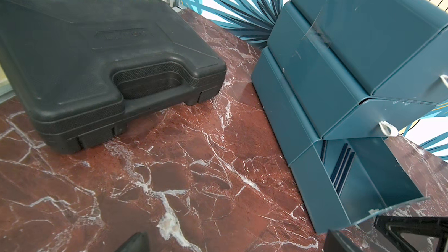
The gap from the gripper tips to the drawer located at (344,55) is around 21.7 cm.
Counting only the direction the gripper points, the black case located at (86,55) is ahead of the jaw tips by 15.4 cm.
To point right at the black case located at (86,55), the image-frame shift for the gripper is up.
